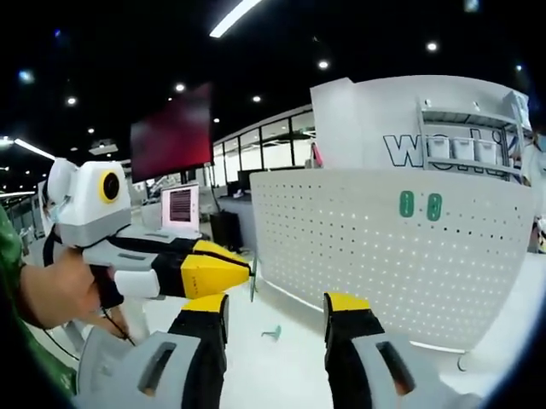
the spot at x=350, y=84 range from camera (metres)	2.07
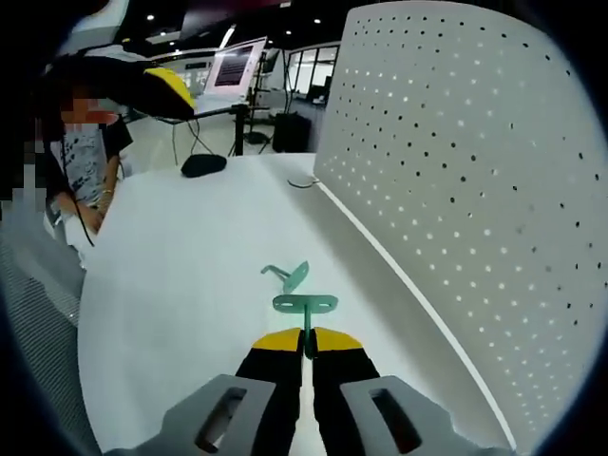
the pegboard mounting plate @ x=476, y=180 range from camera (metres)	0.14
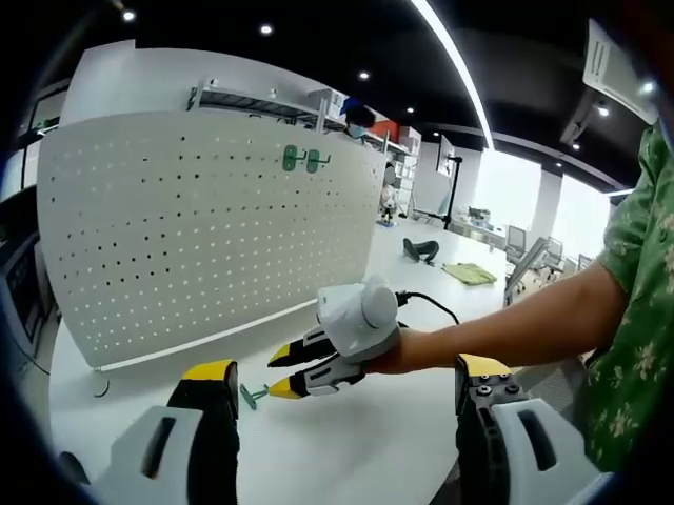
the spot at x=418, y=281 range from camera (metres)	0.73
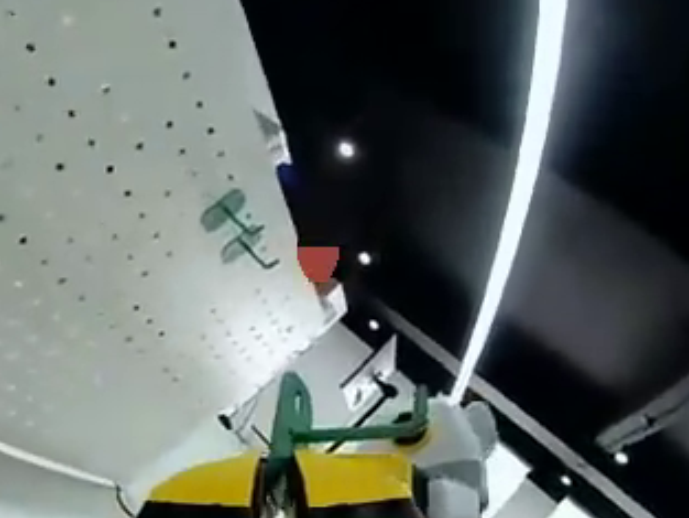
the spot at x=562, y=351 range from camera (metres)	3.73
